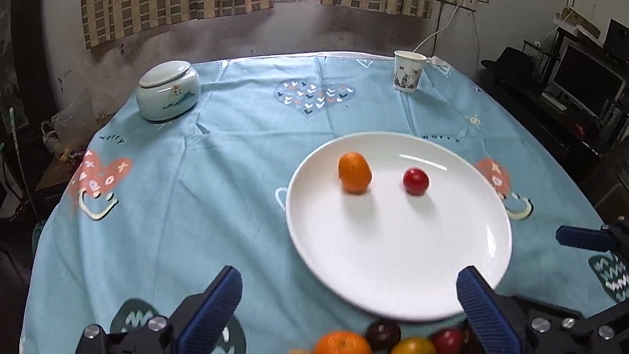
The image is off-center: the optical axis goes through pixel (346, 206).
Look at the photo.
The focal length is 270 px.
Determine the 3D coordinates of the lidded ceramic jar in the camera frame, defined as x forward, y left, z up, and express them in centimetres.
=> (37.6, 31.7, 17.9)
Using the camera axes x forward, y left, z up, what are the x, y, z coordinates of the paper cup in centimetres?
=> (52.8, -13.0, 25.7)
